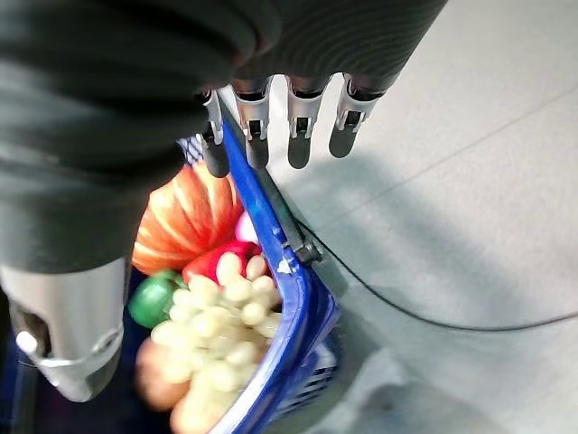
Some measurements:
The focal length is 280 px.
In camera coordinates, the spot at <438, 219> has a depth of 58.9 centimetres.
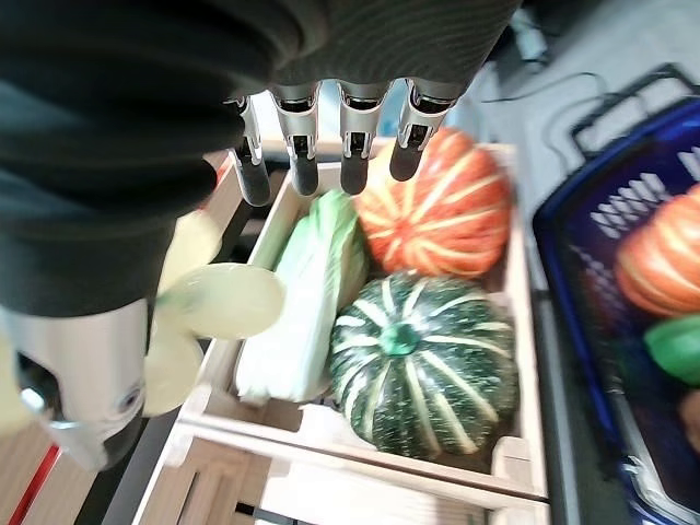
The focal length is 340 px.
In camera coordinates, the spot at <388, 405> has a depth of 36.0 centimetres.
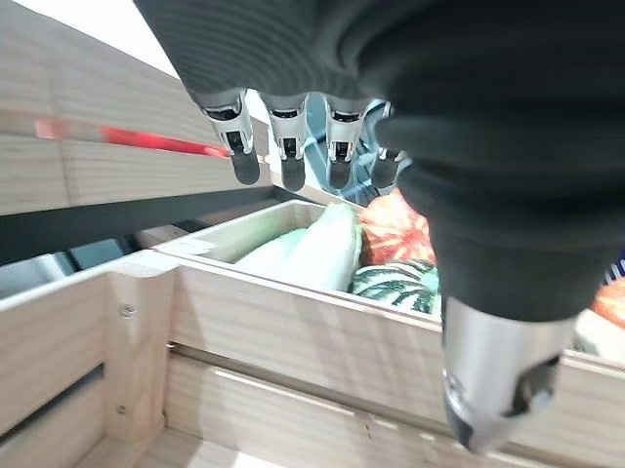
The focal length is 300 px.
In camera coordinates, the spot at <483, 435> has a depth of 7.6 centimetres.
